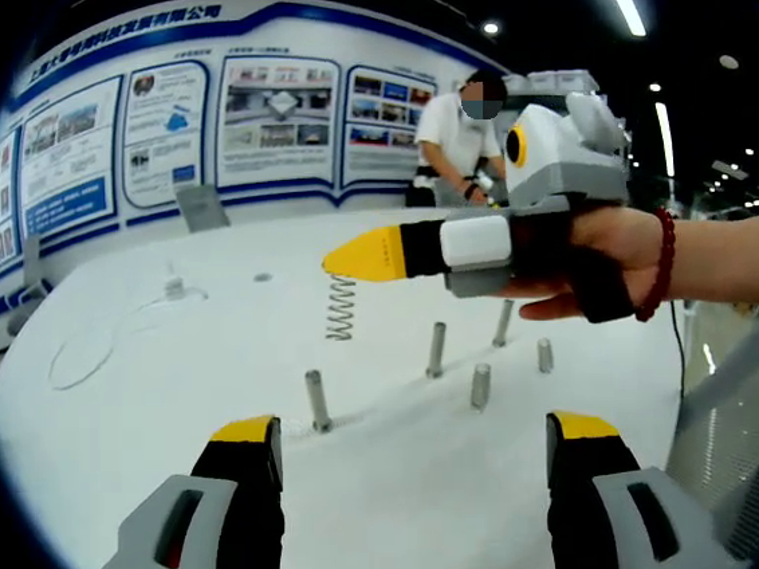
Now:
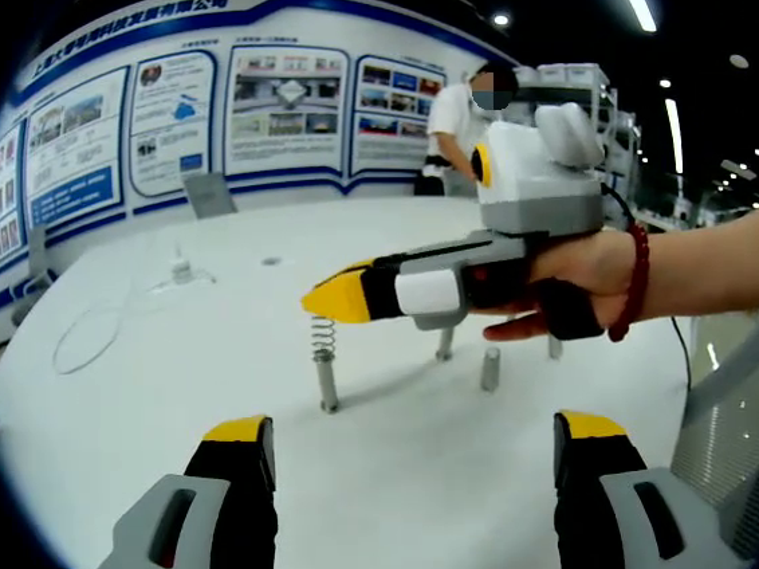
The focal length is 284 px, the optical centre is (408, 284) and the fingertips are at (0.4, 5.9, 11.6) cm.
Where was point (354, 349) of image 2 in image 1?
[344, 369]
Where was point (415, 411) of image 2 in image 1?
[406, 429]
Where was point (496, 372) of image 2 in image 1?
[486, 388]
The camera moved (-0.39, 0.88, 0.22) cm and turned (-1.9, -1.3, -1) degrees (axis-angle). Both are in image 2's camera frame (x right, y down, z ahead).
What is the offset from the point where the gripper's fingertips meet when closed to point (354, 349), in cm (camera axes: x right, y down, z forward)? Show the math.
Match in image 1: (344, 369)
Lens distortion: small
Without the rotation = (344, 369) rotated by (1.9, 1.3, 1) degrees = (350, 357)
Disparity in y = 357 − 349 = 8 px, too small to triangulate
Estimated depth ≈ 28.0 cm
Right of the camera ≈ -5.4 cm
Down from the camera ≈ 6.6 cm
From the fingertips = (right, down, depth) − fingertips = (-5.4, 6.6, 28.0) − (0.4, 5.9, 11.6) = (-5.8, 0.7, 16.4) cm
If I closed now, would that point be between the fingertips? no
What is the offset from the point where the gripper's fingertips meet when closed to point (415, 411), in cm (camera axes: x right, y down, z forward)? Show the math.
Match in image 1: (406, 429)
Lens distortion: small
Without the rotation = (406, 429) rotated by (1.9, 1.3, 1) degrees = (410, 417)
Disparity in y = 417 − 411 = 6 px, too small to triangulate
Estimated depth ≈ 21.3 cm
Right of the camera ≈ 0.5 cm
Down from the camera ≈ 10.2 cm
From the fingertips = (right, down, depth) − fingertips = (0.5, 10.2, 21.3) − (0.4, 5.9, 11.6) = (0.1, 4.3, 9.7) cm
If I closed now, would that point be between the fingertips? no
